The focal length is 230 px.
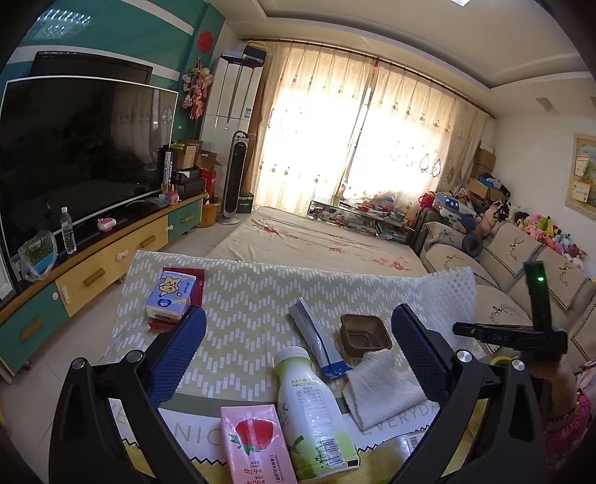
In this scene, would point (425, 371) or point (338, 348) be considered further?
point (338, 348)

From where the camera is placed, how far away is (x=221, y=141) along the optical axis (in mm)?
2137

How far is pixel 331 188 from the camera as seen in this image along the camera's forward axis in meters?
2.755

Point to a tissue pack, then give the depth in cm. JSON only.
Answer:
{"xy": [169, 296], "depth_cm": 26.1}

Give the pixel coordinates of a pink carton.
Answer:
[253, 443]

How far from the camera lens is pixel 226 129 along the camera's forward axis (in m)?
2.117

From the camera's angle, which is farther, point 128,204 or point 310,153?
point 310,153

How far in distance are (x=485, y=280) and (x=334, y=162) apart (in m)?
2.087

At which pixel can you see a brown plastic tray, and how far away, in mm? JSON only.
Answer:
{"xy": [365, 333], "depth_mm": 300}

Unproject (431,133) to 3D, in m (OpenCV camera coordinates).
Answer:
(1.699, -1.410, 2.259)

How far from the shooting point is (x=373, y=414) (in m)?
0.193

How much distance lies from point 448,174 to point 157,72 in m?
3.440

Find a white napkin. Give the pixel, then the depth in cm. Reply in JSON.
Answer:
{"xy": [383, 387], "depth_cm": 22.5}

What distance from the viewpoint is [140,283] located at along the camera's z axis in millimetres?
292

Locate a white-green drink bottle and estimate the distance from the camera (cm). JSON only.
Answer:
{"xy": [313, 409], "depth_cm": 15.7}

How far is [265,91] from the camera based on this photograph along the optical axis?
2.339 meters

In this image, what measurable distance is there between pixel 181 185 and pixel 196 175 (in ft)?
0.858

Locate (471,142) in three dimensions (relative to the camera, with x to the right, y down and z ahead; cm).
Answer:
(233.6, -138.1, 214.5)

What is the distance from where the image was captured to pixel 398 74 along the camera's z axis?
201.4cm

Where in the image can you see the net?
[450, 294]

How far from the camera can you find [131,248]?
115.4 centimetres

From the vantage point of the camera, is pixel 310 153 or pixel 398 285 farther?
pixel 310 153

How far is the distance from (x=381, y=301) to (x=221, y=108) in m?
2.417
